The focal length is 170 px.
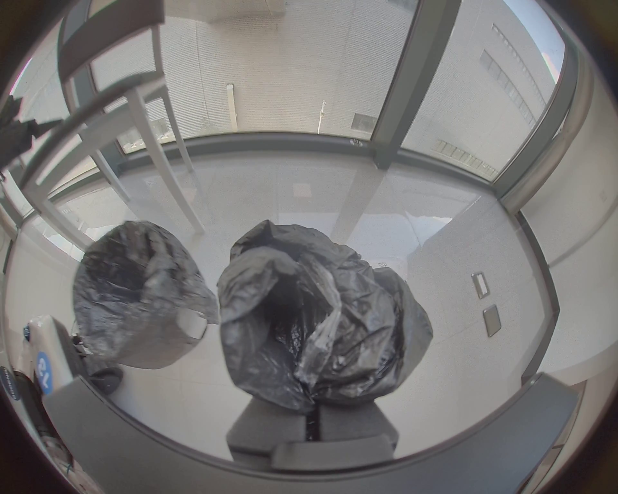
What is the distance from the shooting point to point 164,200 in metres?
0.52

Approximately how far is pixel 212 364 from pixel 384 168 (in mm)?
1023

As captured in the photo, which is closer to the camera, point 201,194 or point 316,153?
point 201,194

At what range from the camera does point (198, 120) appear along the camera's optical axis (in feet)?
1.87

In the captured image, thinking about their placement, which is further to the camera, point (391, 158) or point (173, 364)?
point (391, 158)

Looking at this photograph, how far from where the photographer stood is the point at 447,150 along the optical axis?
2.643 feet

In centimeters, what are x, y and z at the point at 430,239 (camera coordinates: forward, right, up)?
(58.3, 49.2, 2.9)

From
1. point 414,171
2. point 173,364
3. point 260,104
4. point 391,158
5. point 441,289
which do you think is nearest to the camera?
point 173,364

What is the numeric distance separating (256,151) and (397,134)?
65.1 cm

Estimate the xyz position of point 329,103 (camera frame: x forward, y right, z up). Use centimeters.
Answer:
(60.4, 8.9, 64.8)

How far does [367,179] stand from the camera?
70.1cm

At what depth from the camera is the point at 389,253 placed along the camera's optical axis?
20.60 inches

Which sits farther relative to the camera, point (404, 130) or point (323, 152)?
point (323, 152)

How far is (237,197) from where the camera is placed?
0.56 metres

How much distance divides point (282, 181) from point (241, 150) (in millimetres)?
290

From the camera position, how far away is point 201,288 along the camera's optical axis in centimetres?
24.6

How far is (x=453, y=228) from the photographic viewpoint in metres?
0.64

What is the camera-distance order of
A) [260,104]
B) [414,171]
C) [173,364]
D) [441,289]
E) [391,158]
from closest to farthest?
[173,364] → [441,289] → [260,104] → [391,158] → [414,171]

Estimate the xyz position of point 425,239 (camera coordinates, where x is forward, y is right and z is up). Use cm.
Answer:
(57.8, 45.8, 2.8)

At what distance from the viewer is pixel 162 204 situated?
509 millimetres

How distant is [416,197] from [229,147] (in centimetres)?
91.4

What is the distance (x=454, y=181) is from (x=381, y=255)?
1015 millimetres

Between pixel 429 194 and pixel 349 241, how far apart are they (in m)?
0.60
